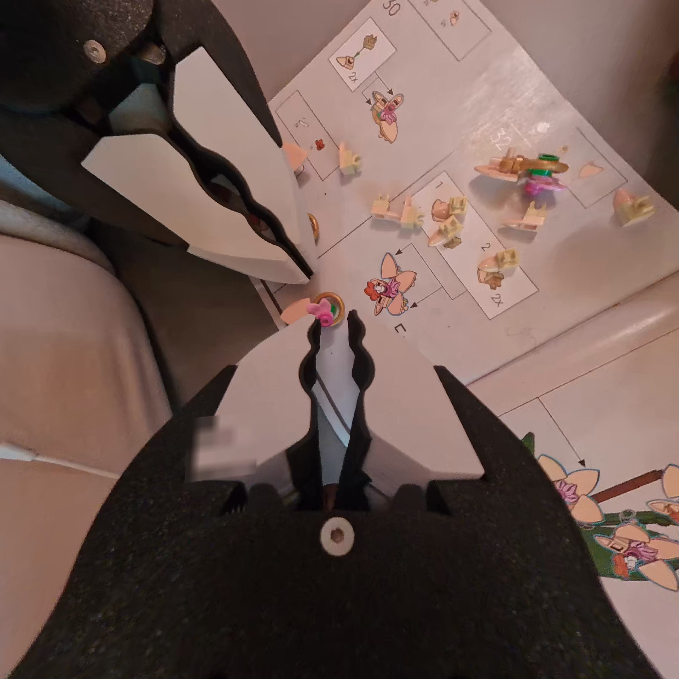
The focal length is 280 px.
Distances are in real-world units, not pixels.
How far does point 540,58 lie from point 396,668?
0.701 ft

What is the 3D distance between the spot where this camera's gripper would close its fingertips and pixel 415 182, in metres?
0.082

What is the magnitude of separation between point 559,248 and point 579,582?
130mm

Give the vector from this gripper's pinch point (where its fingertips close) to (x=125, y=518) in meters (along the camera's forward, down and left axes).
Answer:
(-0.088, 0.045, 0.040)

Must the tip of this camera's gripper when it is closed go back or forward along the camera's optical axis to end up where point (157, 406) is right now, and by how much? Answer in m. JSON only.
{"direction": "forward", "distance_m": 0.040}

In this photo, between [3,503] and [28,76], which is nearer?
[28,76]

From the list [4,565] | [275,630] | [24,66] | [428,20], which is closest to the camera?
[275,630]

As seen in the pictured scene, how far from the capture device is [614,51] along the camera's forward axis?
0.404 ft

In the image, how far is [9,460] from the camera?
125 millimetres

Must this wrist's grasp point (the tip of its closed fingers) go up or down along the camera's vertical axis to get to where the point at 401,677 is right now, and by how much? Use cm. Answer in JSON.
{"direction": "down", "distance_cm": 5.3}

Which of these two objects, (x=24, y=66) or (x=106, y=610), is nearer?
(x=106, y=610)

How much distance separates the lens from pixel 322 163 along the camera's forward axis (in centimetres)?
16.3

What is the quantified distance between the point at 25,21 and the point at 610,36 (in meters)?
0.218

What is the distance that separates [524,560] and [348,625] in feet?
0.099

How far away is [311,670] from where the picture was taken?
3.7 cm

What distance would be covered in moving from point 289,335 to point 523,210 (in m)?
0.123

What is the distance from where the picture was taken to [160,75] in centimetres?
10.7

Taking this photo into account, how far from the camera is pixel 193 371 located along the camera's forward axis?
19.1 cm

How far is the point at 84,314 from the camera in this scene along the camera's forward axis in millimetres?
172

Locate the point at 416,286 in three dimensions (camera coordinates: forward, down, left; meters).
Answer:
(0.148, -0.028, -0.040)

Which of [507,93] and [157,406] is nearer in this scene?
[507,93]

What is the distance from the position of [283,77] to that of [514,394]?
21.9cm

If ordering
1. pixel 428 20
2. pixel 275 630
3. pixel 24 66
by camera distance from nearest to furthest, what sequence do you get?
pixel 275 630 → pixel 24 66 → pixel 428 20

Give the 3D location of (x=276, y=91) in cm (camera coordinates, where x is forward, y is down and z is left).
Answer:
(17.1, -14.9, 3.8)

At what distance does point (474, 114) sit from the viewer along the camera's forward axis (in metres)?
0.140

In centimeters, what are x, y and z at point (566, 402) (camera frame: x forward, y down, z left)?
(12.7, 2.8, -10.2)

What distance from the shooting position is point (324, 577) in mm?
45
